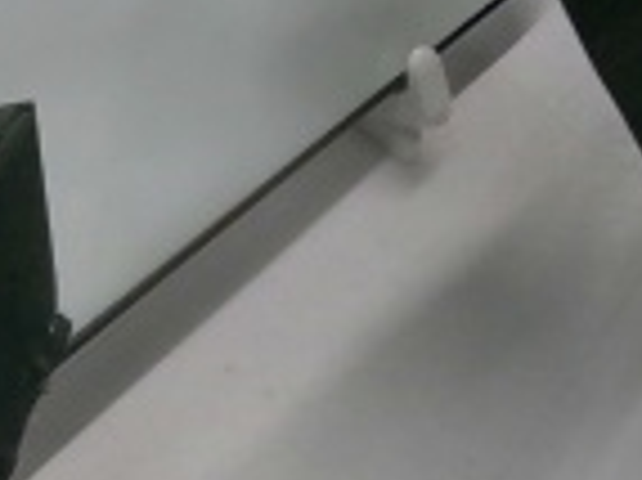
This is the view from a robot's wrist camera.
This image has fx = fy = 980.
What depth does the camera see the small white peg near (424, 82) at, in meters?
The small white peg near (424, 82) sits about 0.270 m away.
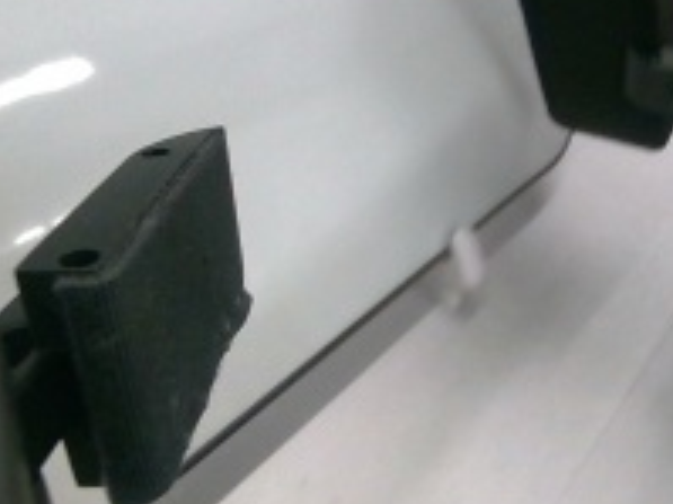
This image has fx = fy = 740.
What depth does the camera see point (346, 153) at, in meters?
Point (346, 153) sits about 0.226 m away.
